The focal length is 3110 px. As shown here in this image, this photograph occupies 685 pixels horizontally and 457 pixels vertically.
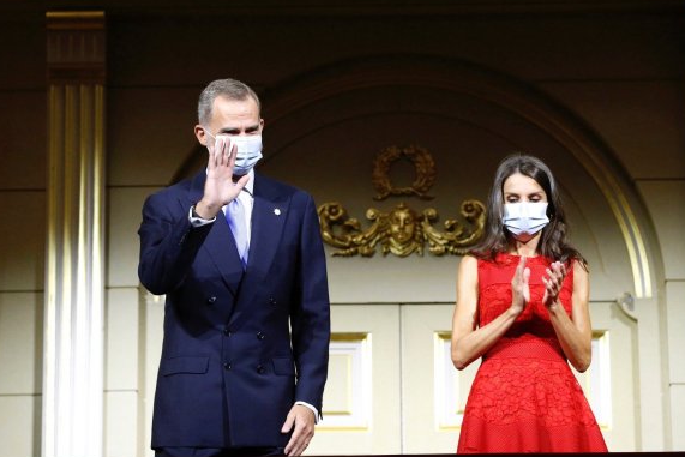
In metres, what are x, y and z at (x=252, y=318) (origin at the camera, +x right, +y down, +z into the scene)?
(-0.22, 0.22, 7.49)

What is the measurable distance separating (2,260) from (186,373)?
4.63m

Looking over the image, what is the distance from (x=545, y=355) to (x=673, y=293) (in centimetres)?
326

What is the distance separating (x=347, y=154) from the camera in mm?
12187

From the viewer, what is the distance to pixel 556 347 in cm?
863

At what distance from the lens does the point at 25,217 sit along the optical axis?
12.0 m

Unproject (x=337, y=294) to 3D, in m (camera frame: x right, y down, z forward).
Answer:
(-0.02, 0.26, 12.04)

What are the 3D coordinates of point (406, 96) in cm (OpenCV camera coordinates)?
(25, -52, 1223)

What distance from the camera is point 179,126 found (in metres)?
12.0

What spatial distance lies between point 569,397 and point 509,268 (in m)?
0.45

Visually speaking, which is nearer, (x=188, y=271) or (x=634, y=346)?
(x=188, y=271)

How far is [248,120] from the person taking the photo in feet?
25.0

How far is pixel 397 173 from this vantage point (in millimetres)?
12132

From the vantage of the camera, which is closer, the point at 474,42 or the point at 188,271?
the point at 188,271

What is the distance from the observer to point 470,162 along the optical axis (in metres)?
12.1

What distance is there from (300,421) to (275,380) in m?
0.17

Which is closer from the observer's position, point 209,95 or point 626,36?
point 209,95

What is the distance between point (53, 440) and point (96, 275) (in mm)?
658

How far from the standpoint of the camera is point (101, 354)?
38.1ft

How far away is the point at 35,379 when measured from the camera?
464 inches

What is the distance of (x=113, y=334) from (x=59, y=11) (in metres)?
1.24
